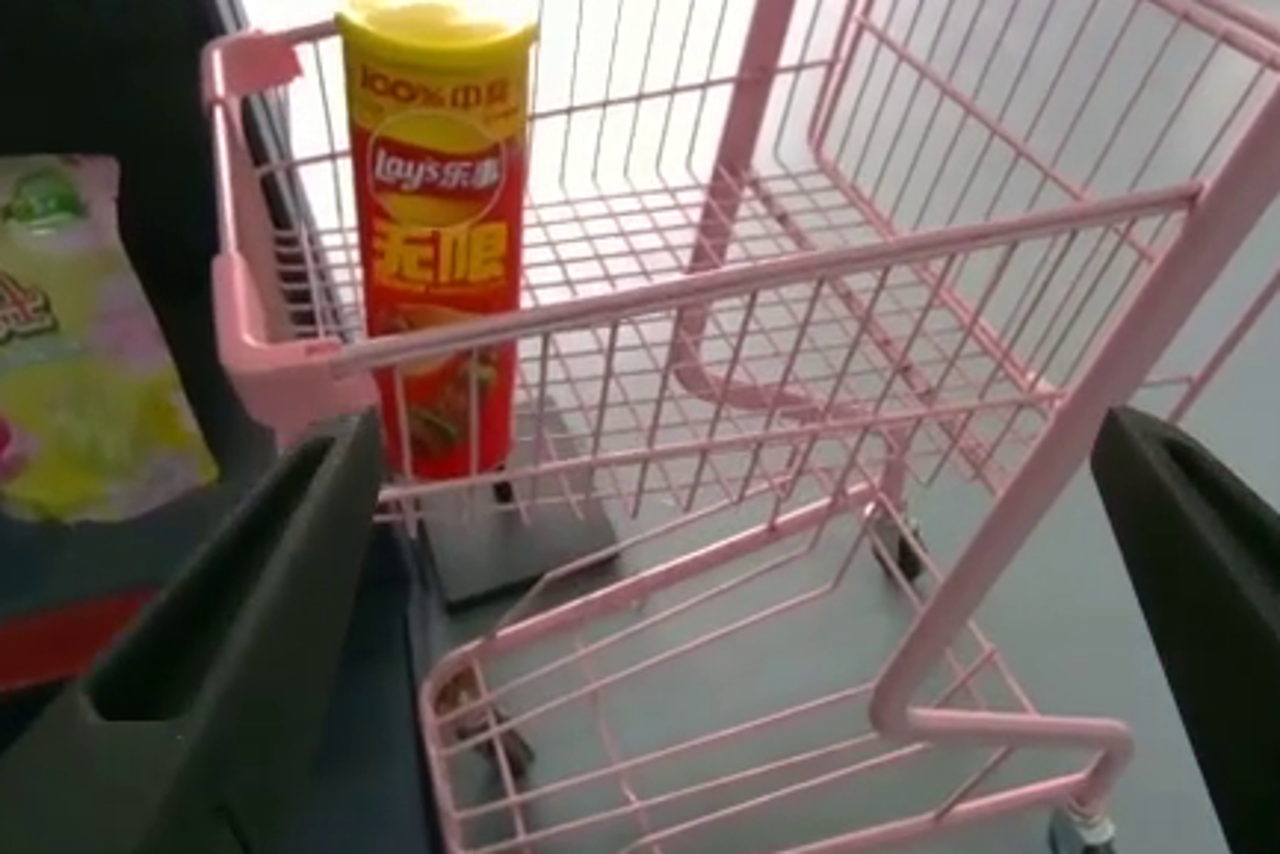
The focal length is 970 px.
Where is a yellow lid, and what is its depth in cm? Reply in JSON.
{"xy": [430, 19], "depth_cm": 32.6}
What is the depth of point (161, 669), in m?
0.08
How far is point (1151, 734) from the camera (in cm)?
110.2
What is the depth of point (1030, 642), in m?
1.18
